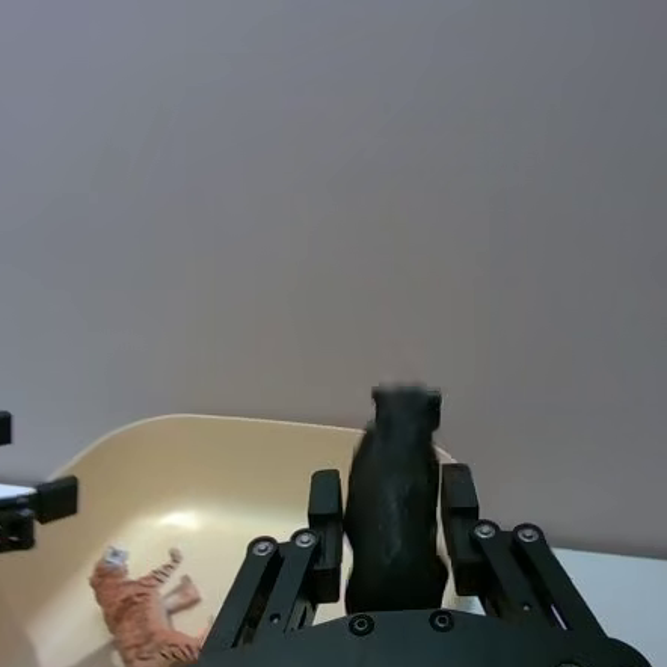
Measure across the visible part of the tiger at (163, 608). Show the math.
Real size ≈ 5.6 cm
Edges: (108, 631), (198, 594)
Size in pixels = √((198 - 108)² + (631 - 594)²) = 97 px
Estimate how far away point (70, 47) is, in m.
0.324
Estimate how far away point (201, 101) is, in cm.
32.7
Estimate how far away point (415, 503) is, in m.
0.153
